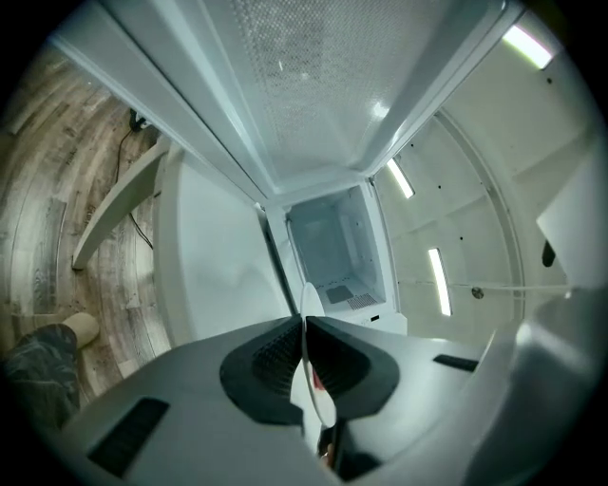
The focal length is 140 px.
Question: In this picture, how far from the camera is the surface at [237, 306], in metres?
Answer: 0.124 m

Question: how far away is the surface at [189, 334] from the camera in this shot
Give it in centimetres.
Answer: 6.4 cm

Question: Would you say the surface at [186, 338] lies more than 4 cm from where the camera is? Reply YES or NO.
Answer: YES

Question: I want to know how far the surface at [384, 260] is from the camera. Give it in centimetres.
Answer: 28.7 cm

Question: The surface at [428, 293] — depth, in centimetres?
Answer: 283.1 cm

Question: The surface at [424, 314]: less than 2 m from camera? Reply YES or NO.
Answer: NO

